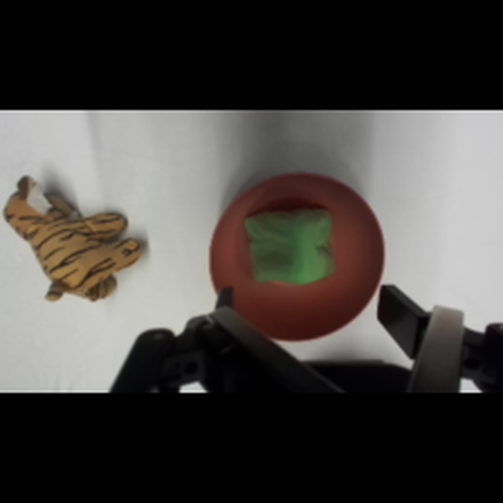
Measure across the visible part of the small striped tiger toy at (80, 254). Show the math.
Actual span ≈ 11.3 cm
Endpoints: (11, 227), (119, 270)
Span in the image = √((119 − 11)² + (270 − 227)²) = 116 px
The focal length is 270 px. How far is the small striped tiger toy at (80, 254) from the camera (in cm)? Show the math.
Depth = focal length × actual span ÷ span in the image = 270 × 11.3 ÷ 116 = 26.3 cm
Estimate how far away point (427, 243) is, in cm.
32.5
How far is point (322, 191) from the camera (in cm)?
28.4
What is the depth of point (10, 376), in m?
0.372
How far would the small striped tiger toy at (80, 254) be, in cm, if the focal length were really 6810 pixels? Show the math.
Depth = focal length × actual span ÷ span in the image = 6810 × 11.3 ÷ 116 = 663.4 cm
